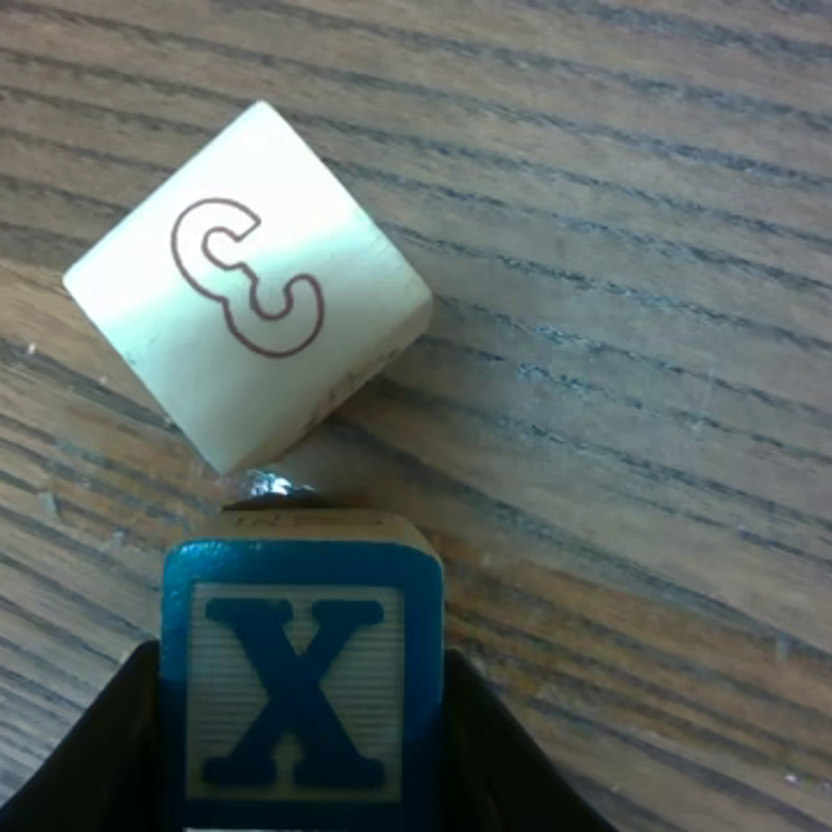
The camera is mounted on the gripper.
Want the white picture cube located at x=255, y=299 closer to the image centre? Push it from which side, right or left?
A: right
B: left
B
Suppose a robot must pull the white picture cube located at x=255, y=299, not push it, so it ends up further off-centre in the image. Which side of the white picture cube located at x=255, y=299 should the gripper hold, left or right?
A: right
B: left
B
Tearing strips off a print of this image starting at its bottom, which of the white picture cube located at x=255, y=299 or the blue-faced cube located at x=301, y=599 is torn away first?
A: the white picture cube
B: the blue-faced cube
B
